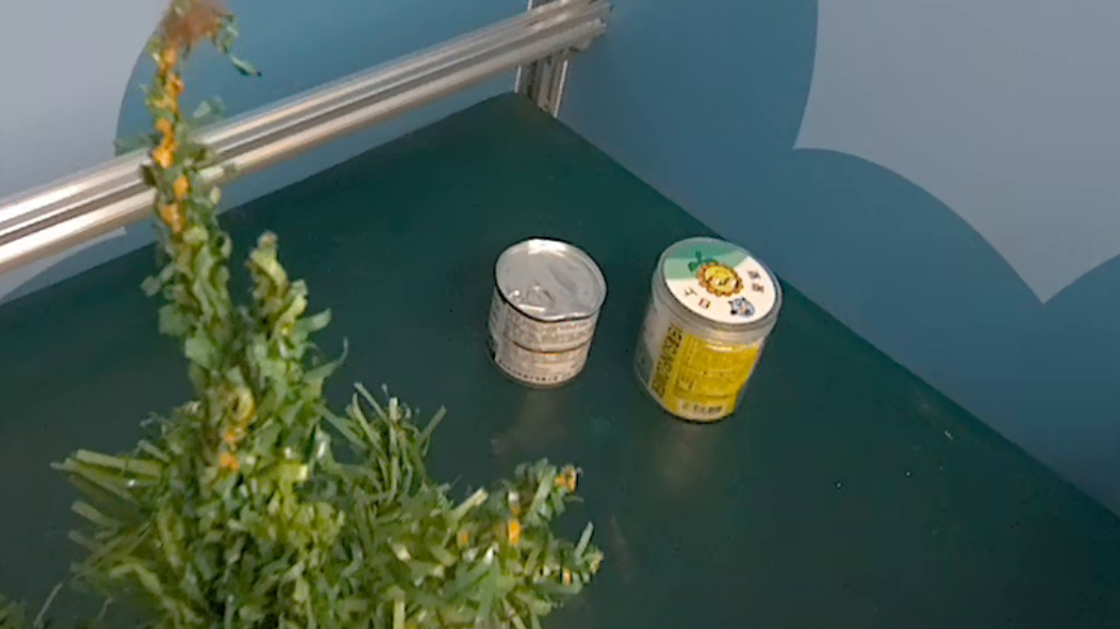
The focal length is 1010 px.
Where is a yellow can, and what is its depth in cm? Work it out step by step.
Pixel: (711, 296)
Edges: (646, 312), (762, 347)
Span in pixels = sqrt((762 - 646)**2 + (347 - 312)**2) = 121 px
True span ~ 7.5 cm
Depth = focal length * true span / span in pixels = 1010 * 7.5 / 121 = 62.6 cm
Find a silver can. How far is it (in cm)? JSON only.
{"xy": [551, 284], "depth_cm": 66.6}
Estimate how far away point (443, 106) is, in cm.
87.0
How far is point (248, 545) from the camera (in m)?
0.20
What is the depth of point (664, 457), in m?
0.64
